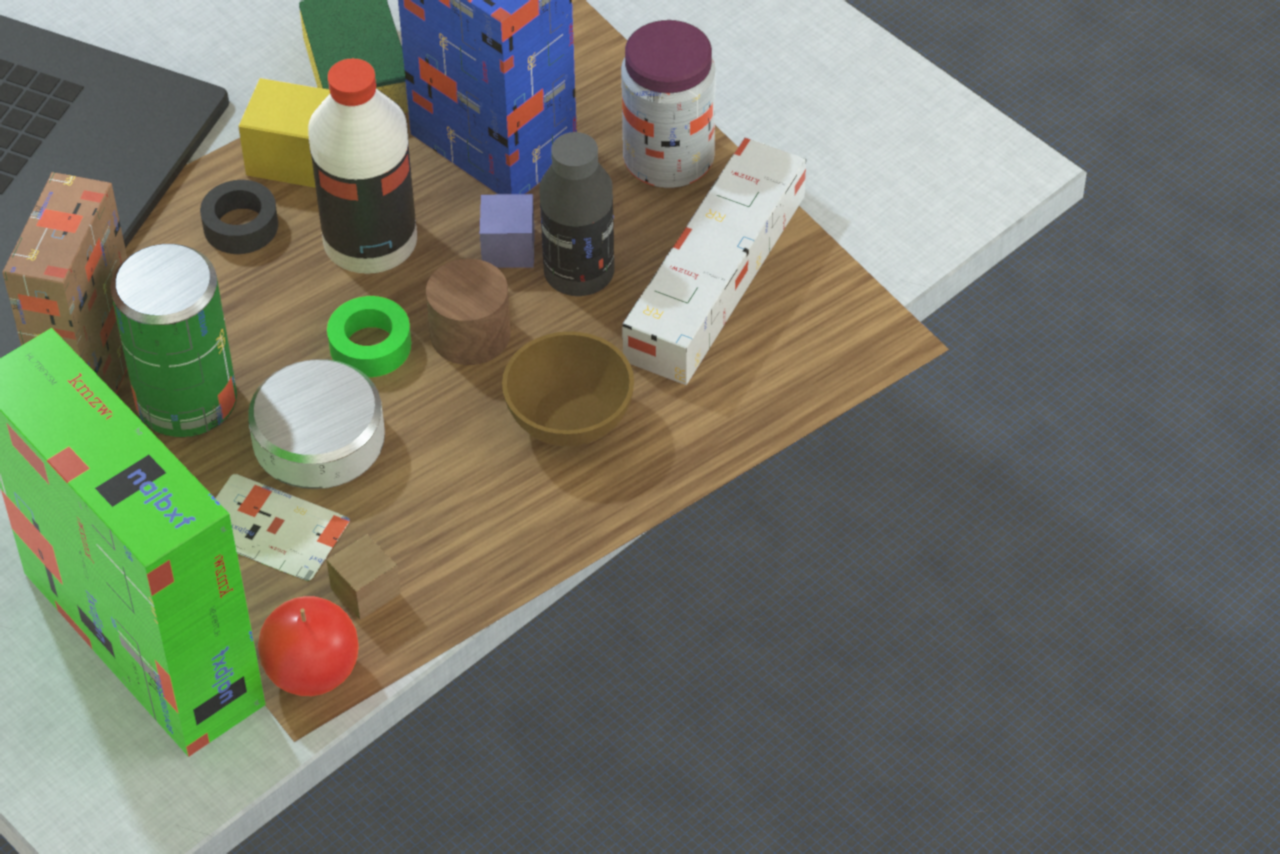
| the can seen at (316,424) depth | 2.0 m |
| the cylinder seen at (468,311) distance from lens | 2.0 m |
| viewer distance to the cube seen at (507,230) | 2.1 m |
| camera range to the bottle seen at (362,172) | 2.0 m |
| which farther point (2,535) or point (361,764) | point (361,764) |
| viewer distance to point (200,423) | 2.0 m |
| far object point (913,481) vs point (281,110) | point (913,481) |
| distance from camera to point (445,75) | 2.1 m |
